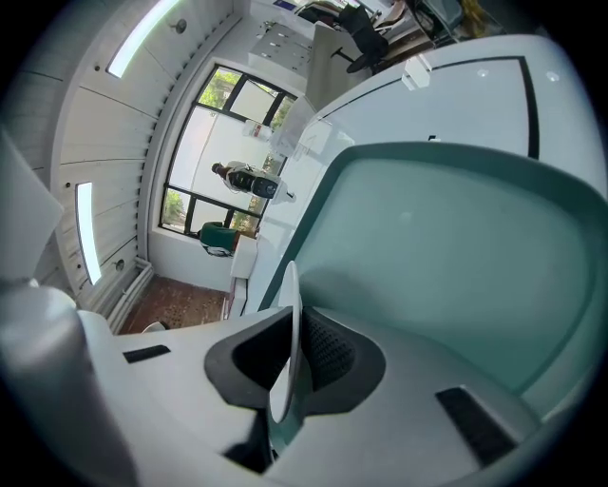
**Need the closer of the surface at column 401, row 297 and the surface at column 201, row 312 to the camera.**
surface at column 401, row 297

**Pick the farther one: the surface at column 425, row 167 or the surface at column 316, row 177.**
surface at column 316, row 177

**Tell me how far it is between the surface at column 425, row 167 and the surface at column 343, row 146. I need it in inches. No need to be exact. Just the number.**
6

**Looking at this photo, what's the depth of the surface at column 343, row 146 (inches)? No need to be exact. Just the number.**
8

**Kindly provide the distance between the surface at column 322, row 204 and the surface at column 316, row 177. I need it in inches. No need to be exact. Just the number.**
3

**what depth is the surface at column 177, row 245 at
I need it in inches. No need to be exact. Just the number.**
100

